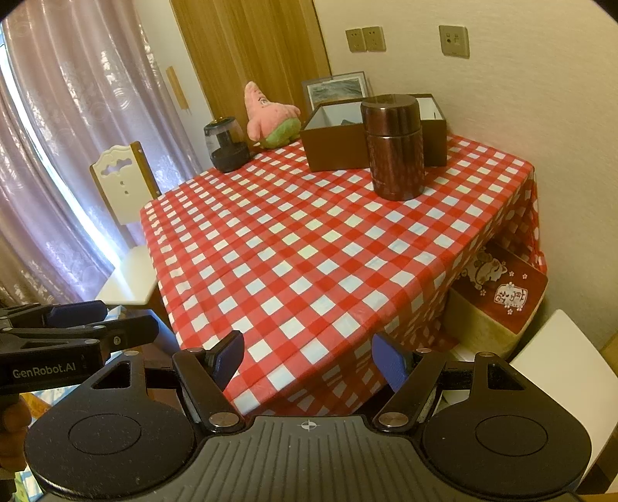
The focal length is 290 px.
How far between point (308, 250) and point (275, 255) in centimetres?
6.0

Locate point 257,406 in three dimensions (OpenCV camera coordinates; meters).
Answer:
(-0.063, 0.172, 0.322)

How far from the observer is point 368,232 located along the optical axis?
50.4cm

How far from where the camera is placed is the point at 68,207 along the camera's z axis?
1262 mm

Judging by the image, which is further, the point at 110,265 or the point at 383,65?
the point at 110,265

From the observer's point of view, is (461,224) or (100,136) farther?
(100,136)

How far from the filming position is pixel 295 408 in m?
0.379

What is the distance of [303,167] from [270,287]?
0.413m

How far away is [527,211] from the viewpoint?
606 millimetres

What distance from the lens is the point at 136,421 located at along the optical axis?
5.3 centimetres

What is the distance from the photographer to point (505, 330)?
53.2 cm

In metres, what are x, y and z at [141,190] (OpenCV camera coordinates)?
(-0.754, -0.341, 1.122)

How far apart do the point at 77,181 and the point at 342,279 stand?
1.689 meters

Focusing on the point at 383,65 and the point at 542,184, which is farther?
the point at 383,65

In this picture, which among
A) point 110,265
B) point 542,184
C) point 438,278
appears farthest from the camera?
point 110,265

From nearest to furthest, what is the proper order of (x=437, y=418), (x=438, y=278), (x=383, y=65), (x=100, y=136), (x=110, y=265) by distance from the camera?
(x=437, y=418), (x=438, y=278), (x=383, y=65), (x=100, y=136), (x=110, y=265)

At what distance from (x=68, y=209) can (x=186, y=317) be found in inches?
60.31

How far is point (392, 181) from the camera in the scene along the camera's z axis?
52.0cm

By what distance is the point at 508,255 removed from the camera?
0.659 meters

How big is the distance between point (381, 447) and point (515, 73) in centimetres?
78.5

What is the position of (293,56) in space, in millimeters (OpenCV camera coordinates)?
(-54, -762, 853)

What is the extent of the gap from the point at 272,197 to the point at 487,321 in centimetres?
58.7

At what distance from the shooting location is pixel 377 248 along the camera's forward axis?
18.48 inches
